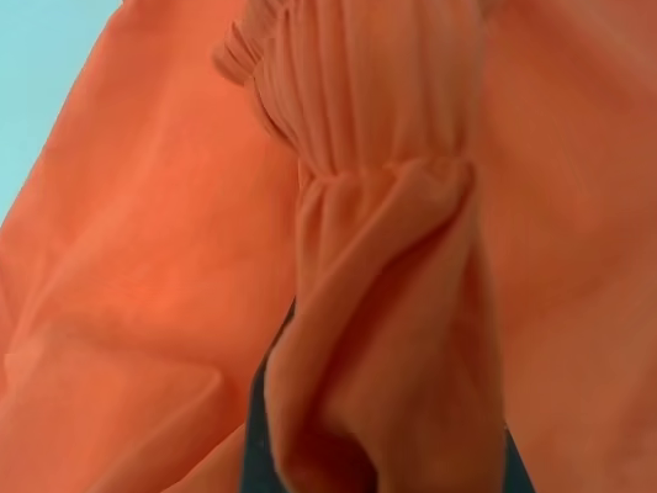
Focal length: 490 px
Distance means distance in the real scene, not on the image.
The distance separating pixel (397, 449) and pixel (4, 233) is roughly 13.8 centimeters.
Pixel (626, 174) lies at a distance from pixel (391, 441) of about 10.2 centimeters.
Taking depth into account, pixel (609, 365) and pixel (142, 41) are 16.0 centimeters apart.
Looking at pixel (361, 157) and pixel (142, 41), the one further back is pixel (142, 41).
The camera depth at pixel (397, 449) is 7.1 centimeters.
